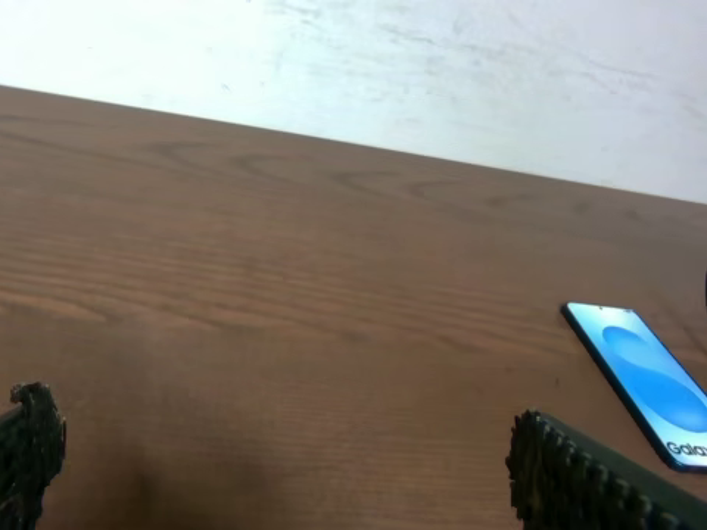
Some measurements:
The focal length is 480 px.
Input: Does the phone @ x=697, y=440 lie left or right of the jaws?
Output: right
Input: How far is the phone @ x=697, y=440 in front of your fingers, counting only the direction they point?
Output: 17.0 cm
